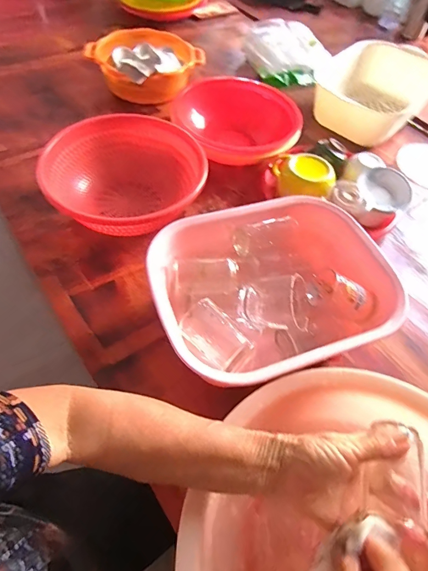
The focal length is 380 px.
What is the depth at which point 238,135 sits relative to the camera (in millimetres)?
787

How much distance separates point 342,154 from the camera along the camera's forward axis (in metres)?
0.71

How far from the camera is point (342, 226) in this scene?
21.45 inches

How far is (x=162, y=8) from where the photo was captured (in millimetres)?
1095

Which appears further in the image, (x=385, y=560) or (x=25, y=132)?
(x=25, y=132)

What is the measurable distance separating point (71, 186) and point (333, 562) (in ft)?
1.98

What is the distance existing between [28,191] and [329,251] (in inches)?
21.35

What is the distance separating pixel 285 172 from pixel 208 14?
2.655ft

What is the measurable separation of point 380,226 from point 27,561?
64.7cm

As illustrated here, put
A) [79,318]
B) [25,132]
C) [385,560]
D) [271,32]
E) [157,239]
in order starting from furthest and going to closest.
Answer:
[271,32], [25,132], [79,318], [157,239], [385,560]

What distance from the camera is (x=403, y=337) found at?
1.850ft

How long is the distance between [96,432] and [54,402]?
0.138ft

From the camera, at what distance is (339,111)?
2.637ft

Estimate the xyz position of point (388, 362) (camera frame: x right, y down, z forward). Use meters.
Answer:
(0.242, 0.106, 0.533)

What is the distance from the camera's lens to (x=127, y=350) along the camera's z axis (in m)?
0.52

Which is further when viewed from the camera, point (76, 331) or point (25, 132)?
point (25, 132)

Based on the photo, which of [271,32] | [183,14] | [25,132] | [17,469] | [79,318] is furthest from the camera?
[183,14]

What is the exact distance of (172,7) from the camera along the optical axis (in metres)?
1.09

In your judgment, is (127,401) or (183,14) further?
(183,14)

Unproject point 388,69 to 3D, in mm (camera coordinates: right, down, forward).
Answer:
(405, -504, 861)

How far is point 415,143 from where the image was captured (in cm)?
85.4

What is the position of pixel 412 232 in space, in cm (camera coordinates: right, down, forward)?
(37.3, -10.2, 71.1)

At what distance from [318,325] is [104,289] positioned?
0.32 metres
